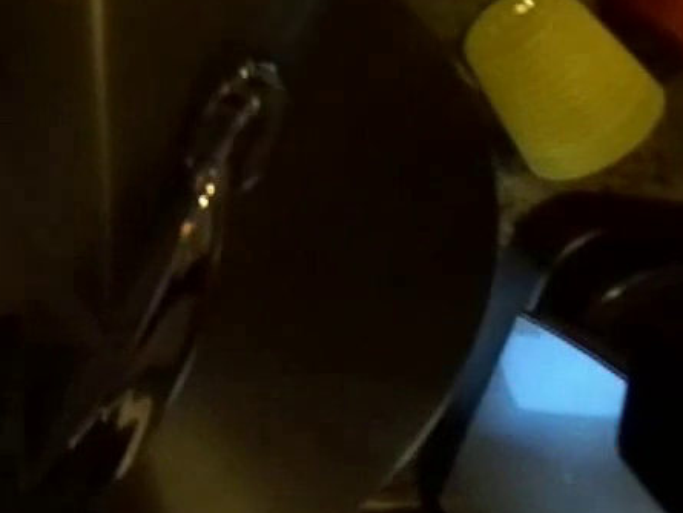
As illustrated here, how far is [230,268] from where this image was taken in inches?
9.55

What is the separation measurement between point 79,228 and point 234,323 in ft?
0.14

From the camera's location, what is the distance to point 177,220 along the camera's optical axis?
0.22m

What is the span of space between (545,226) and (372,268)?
0.45m

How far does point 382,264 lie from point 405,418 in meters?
0.05

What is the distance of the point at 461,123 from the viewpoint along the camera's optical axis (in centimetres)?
25.5

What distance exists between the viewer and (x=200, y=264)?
22.0cm

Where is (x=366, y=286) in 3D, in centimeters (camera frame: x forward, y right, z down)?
(26.2, 0.5, 0.7)

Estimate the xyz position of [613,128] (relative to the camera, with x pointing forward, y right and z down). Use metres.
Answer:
(0.601, 0.131, -0.064)

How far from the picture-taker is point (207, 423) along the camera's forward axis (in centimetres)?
26.0

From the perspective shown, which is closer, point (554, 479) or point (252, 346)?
point (252, 346)

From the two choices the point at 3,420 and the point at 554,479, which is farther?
the point at 554,479

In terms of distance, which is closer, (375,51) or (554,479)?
(375,51)

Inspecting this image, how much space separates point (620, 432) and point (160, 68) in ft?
0.35

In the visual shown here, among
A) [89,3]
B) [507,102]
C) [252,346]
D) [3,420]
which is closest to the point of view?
[3,420]

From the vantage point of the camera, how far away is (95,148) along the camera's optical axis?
220 millimetres

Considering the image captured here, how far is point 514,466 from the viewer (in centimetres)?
66.5

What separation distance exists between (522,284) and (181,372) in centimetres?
47.9

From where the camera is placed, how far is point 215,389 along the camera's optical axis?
25.7 cm

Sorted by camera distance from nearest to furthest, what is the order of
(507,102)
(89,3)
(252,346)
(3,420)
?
(3,420) → (89,3) → (252,346) → (507,102)

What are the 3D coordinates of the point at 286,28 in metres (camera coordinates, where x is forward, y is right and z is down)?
(0.226, -0.011, -0.045)

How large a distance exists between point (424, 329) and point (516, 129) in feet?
1.18

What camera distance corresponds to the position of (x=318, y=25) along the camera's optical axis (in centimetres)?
22.9
